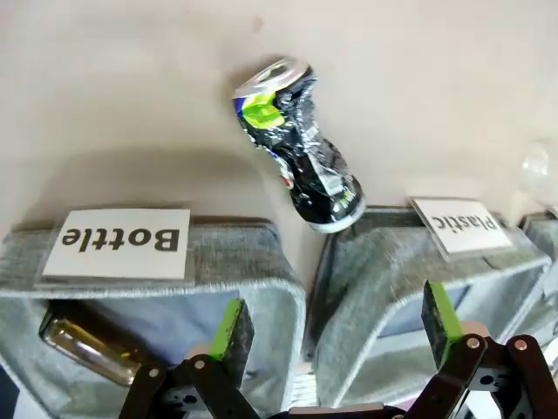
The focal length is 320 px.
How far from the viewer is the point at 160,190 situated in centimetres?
24.9

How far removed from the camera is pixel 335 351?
28.6 cm

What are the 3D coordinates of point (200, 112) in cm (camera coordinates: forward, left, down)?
(22.9, 6.0, -7.8)

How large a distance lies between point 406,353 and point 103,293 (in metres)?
0.42

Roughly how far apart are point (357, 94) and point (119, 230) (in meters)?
0.22

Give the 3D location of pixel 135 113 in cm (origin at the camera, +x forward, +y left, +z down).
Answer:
(21.7, 11.0, -7.7)

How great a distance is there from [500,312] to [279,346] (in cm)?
33.2

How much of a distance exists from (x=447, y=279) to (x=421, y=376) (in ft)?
0.79

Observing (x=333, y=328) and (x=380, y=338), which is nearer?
(x=333, y=328)

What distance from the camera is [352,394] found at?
1.152ft

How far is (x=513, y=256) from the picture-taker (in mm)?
281

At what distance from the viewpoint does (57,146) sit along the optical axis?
20.9cm

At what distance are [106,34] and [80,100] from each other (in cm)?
5.5

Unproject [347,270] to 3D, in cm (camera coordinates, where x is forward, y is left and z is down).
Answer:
(28.5, -6.3, 5.2)

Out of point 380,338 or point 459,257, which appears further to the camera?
point 380,338

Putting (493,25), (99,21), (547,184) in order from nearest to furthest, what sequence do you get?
(99,21) < (493,25) < (547,184)

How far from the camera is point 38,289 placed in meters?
0.17

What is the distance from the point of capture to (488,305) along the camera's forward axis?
389mm

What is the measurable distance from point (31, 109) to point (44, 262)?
12.3 centimetres

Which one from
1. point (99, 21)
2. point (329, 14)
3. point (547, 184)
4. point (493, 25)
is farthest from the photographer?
point (547, 184)

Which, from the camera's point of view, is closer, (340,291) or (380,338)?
(340,291)

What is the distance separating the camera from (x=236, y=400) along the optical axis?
0.08m

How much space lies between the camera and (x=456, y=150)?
30.2cm
